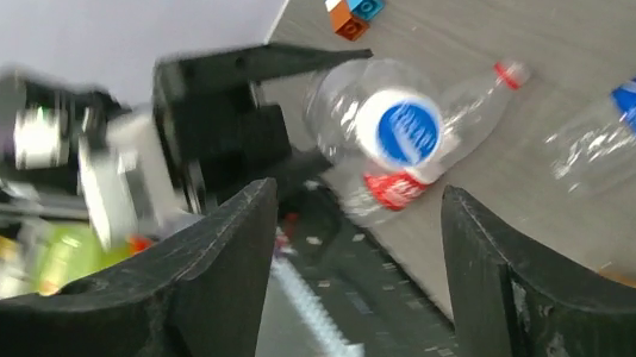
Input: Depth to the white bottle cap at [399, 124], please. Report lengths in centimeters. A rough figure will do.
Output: 20 cm
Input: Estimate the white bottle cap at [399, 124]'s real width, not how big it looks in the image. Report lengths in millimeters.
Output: 33 mm
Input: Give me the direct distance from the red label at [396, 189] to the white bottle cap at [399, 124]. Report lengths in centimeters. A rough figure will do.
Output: 31 cm
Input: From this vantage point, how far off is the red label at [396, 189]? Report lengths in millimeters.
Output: 501 mm
